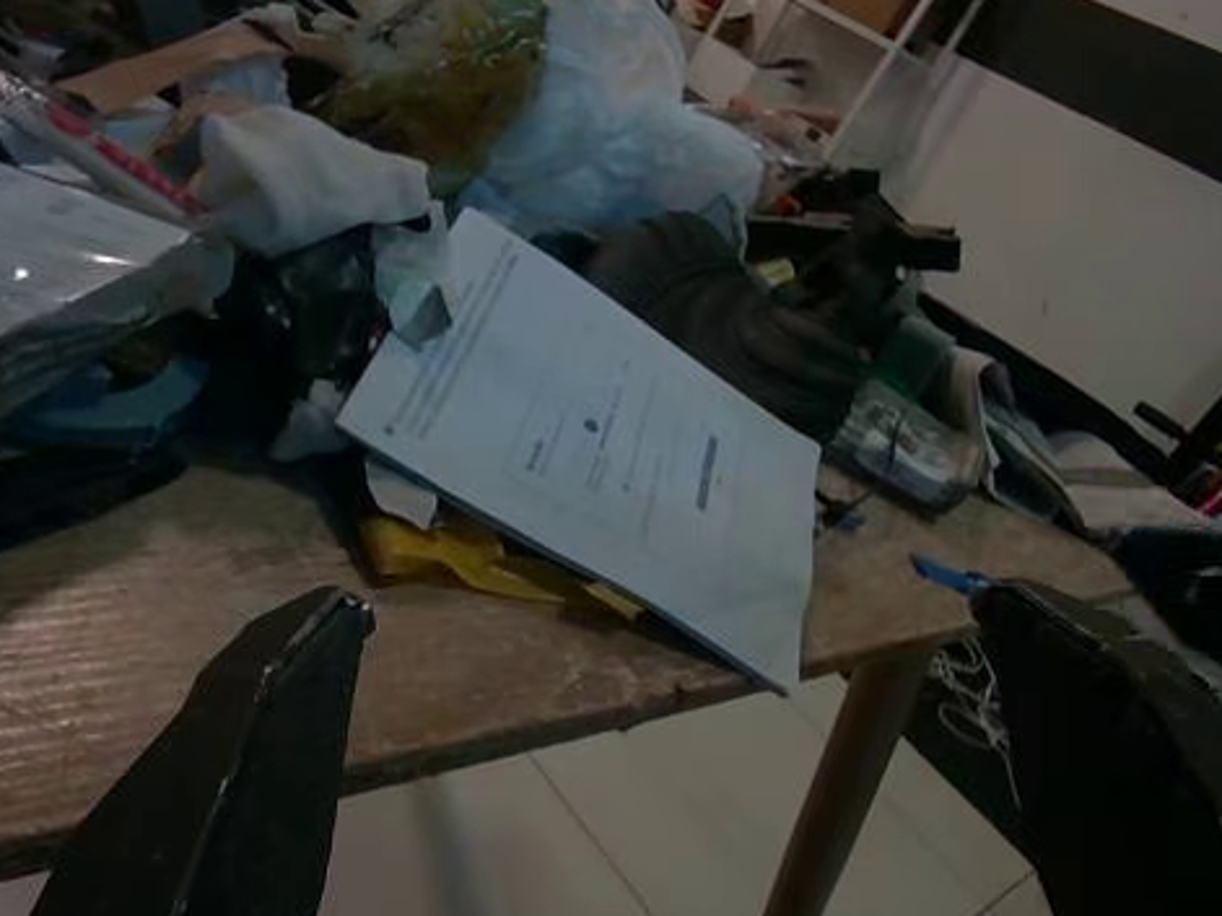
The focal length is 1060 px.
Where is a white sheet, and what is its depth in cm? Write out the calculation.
Position in the image: (590, 434)
Opposite edges: (433, 338), (811, 570)
Size in the image = sqrt((811 - 433)^2 + (570 - 338)^2) = 444 px
Actual size: about 15.0 cm
Depth = focal length * actual size / size in the image = 1060 * 15.0 / 444 = 35.8 cm
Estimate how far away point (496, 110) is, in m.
0.413
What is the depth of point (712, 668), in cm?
31.3
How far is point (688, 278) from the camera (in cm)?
41.9
